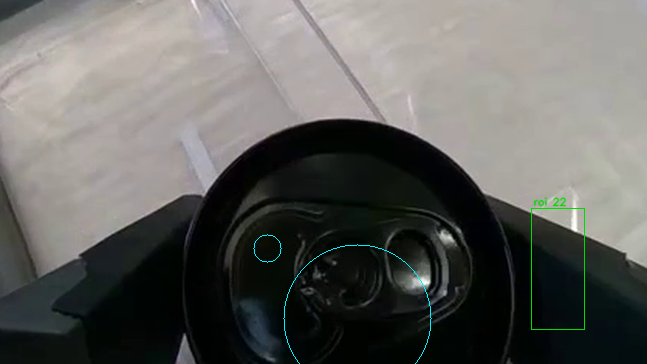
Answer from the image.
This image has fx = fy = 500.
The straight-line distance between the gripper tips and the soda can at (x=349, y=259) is 2.4 centimeters.
